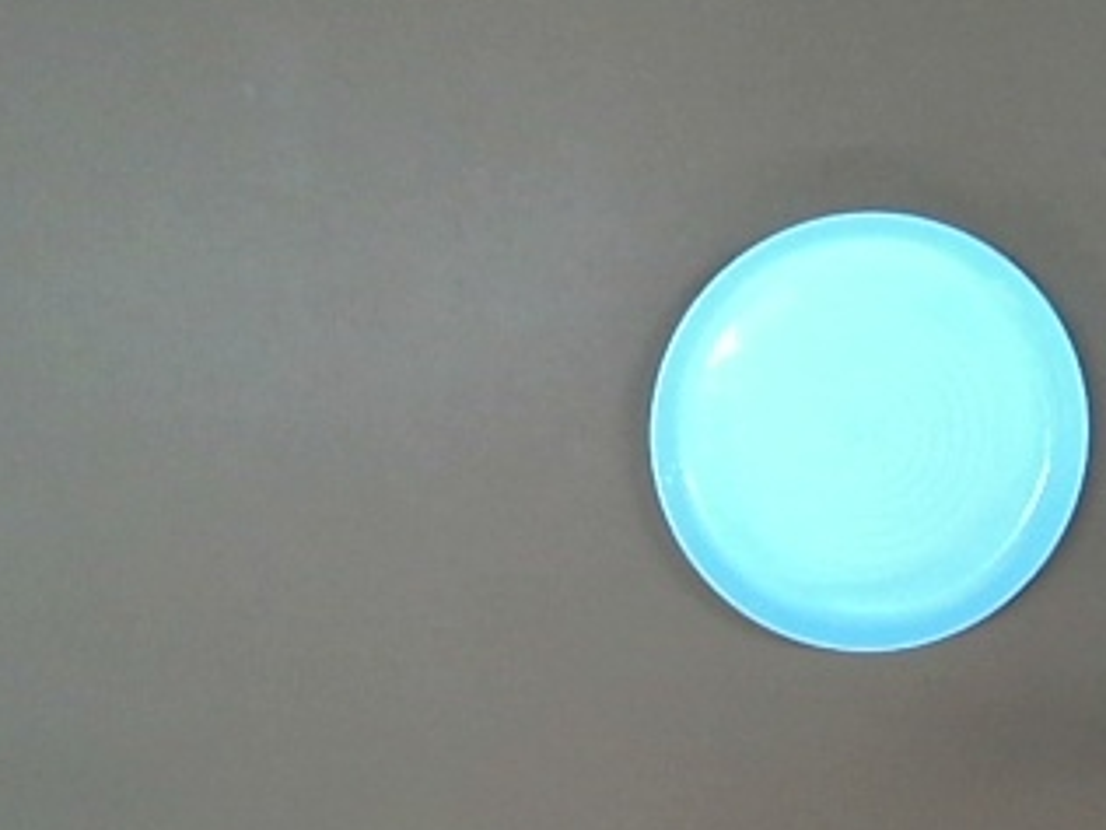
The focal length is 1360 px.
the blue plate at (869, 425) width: 185 mm.
